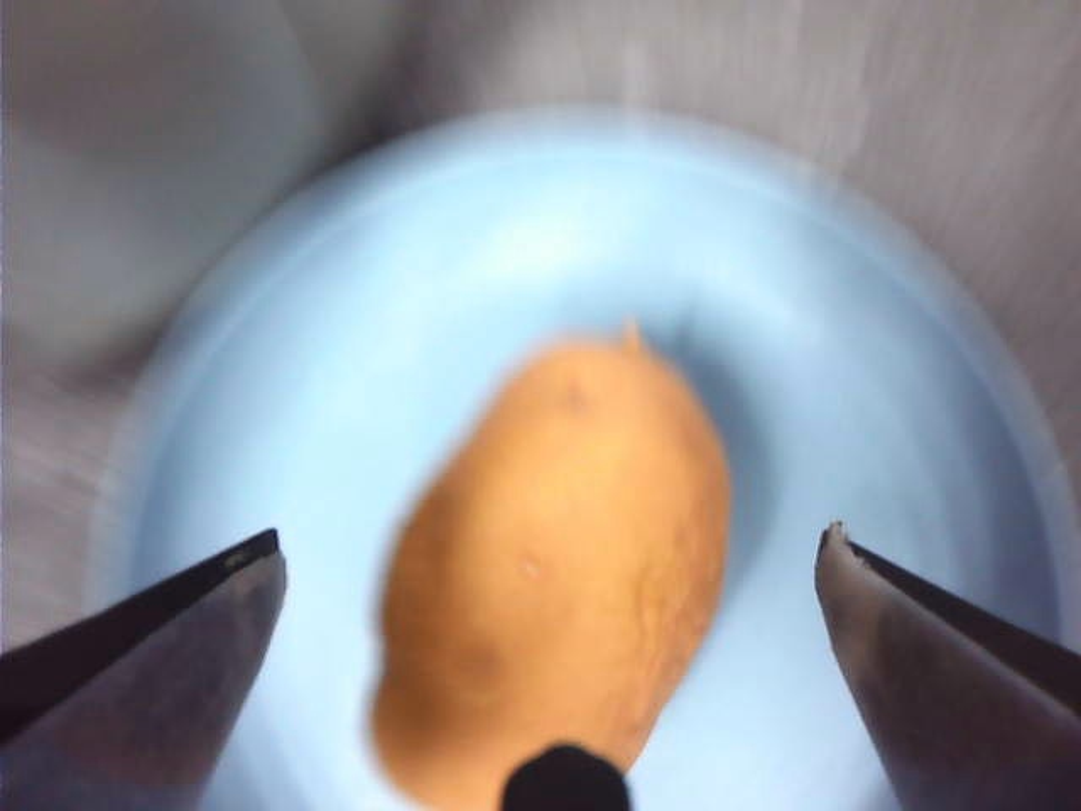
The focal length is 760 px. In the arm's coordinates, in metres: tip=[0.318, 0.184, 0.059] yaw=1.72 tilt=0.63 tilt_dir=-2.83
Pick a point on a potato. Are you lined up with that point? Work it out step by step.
Potato: at (558, 576)
Spot straight below the gripper: (553, 550)
Offset right in the image ≈ 0.001 m
Offset up in the image ≈ -0.005 m
Image right, in the arm's axes = (cos(yaw), sin(yaw)) = (cos(1.72), sin(1.72)) = (-0.149, 0.989)
Image up, in the arm's axes = (-sin(yaw), cos(yaw)) = (-0.989, -0.149)
Move = offset right * image right + offset up * image up = 0.001 * (-0.149, 0.989) + (-0.005) * (-0.989, -0.149) = (0.005, 0.002) m
Target = tip + move = (0.318, 0.184) + (0.005, 0.002) = (0.323, 0.186) m
Length of the move = sqrt(0.005^2 + 0.002^2) = 0.005 m
Lined up (within 0.02 m)? 0.005 < 0.02, so yes
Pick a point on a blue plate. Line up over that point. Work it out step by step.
Blue plate: at (845, 304)
Spot straight below the gripper: (553, 550)
Offset right in the image ≈ 0.062 m
Offset up in the image ≈ 0.056 m
Image right, in the arm's axes = (cos(yaw), sin(yaw)) = (cos(1.72), sin(1.72)) = (-0.149, 0.989)
Image up, in the arm's axes = (-sin(yaw), cos(yaw)) = (-0.989, -0.149)
Move = offset right * image right + offset up * image up = 0.062 * (-0.149, 0.989) + 0.056 * (-0.989, -0.149) = (-0.065, 0.053) m
Target = tip + move = (0.318, 0.184) + (-0.065, 0.053) = (0.253, 0.237) m
Length of the move = sqrt((-0.065)^2 + 0.053^2) = 0.084 m
Lined up before moving (within 0.02 m)? 0.084 >= 0.02, so no
